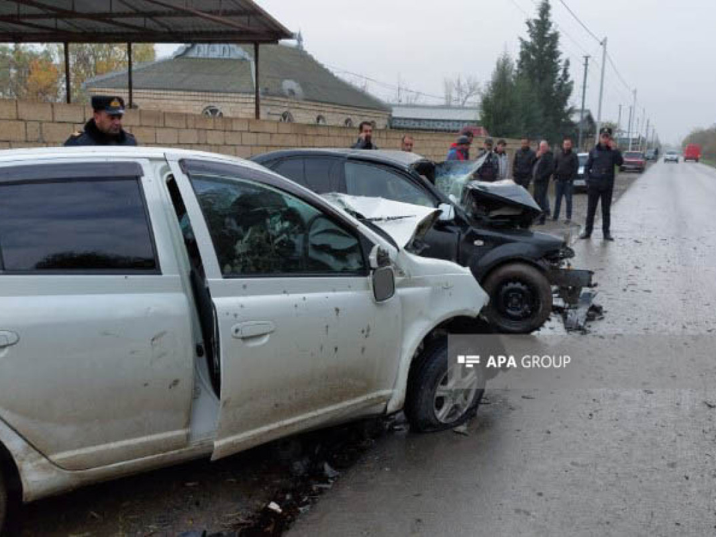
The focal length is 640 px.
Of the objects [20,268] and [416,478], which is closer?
[20,268]

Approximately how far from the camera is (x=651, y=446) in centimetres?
398

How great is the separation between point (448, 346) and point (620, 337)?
117 inches

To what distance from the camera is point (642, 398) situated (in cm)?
474

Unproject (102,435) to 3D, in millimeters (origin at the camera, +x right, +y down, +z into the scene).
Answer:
(-1080, 705, 2700)

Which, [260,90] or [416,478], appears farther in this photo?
[260,90]

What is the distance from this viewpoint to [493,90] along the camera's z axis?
36.6m

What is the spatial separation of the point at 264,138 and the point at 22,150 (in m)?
8.40

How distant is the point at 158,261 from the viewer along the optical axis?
280 centimetres

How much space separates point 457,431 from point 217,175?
2.31 m

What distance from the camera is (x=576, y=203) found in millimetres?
21005

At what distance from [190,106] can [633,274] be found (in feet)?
92.0

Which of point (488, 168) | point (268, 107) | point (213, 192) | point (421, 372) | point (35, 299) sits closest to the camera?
point (35, 299)

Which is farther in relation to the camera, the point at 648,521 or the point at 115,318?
the point at 648,521

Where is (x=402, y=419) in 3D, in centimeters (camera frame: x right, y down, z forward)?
(31, 105, 442)

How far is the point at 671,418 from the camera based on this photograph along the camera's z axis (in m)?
4.38

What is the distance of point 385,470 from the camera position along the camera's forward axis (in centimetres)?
370

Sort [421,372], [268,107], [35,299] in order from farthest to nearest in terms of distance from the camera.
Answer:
[268,107] → [421,372] → [35,299]

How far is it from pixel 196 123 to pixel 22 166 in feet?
23.8

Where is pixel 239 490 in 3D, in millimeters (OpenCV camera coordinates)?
(-641, 1204, 3462)

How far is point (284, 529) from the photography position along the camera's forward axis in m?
3.10

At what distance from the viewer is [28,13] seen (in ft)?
33.2

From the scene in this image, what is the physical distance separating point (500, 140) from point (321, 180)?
997 cm
